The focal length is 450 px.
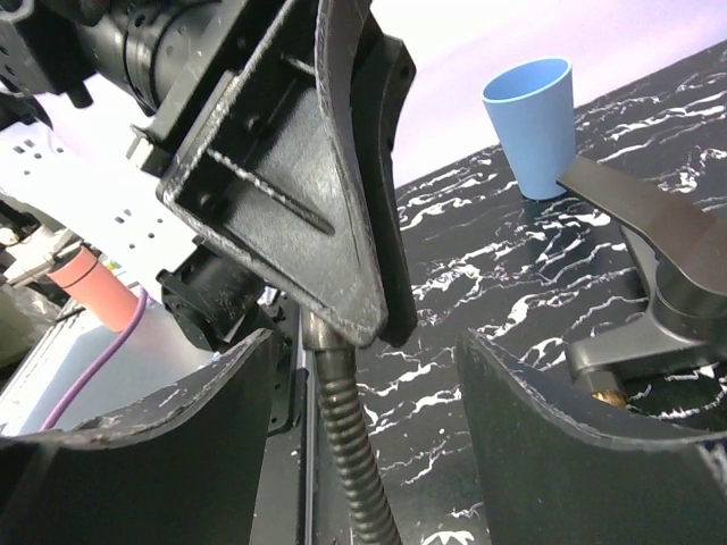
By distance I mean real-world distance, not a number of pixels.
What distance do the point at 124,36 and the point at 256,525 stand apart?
1.113 ft

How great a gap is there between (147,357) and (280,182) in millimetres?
565

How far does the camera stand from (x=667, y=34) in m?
0.59

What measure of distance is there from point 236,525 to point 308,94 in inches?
4.98

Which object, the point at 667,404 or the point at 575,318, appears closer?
the point at 667,404

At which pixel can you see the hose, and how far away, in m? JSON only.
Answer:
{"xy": [344, 432], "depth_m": 0.144}

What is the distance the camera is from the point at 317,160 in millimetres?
142

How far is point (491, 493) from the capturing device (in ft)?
0.34

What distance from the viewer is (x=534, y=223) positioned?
471 millimetres

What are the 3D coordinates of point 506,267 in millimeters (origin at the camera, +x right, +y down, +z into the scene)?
(137, -10, 442)

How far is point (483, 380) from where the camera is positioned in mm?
110

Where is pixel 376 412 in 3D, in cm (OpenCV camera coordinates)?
(0.7, 11.6, 38.1)

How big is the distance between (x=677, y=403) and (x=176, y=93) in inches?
12.92

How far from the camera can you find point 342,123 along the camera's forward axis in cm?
13.6

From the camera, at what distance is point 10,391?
72.2 cm

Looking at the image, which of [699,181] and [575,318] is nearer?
[575,318]

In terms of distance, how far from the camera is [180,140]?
0.482ft
